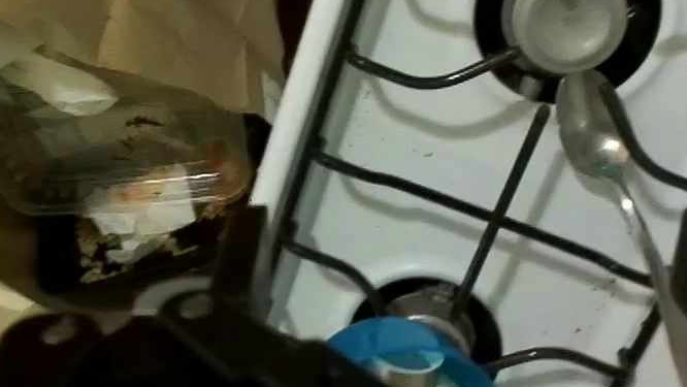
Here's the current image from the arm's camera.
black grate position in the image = <496, 223>
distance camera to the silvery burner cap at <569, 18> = 41 cm
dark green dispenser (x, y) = not in view
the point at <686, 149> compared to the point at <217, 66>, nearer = the point at <686, 149>
